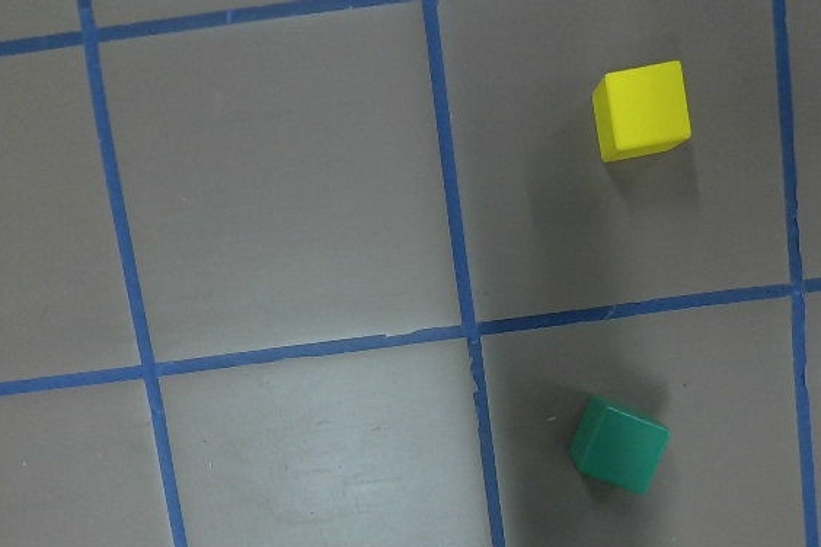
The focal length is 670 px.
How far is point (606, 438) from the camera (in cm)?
45.4
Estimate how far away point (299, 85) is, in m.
0.47
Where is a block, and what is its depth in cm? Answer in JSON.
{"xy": [639, 102], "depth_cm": 43.1}
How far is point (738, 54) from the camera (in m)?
0.48
